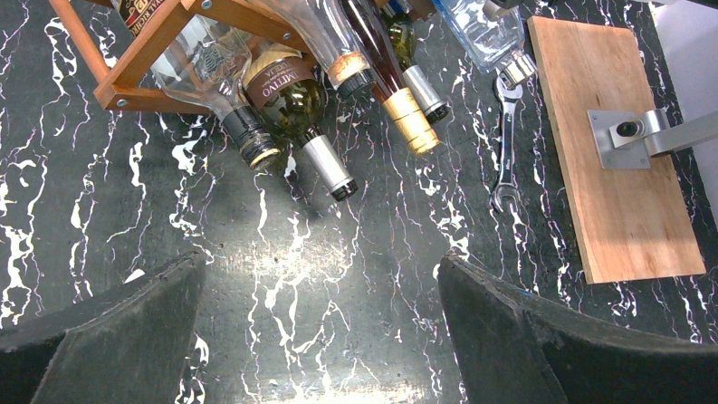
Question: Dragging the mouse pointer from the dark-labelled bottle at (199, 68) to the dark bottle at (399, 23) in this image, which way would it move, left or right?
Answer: Right

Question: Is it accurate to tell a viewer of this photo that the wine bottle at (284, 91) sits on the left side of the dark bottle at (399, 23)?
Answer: Yes

